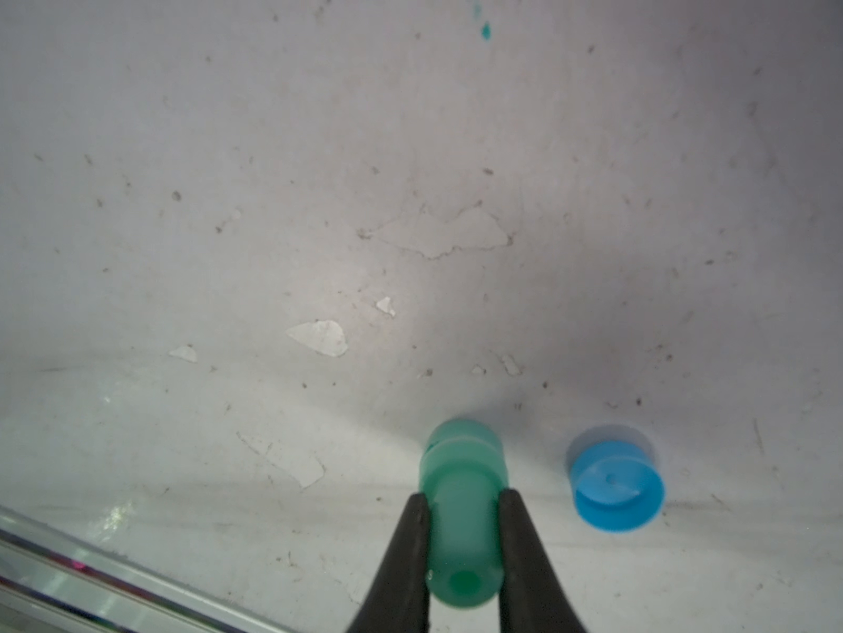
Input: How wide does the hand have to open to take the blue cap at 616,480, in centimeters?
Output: 2.6
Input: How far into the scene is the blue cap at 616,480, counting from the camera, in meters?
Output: 0.110
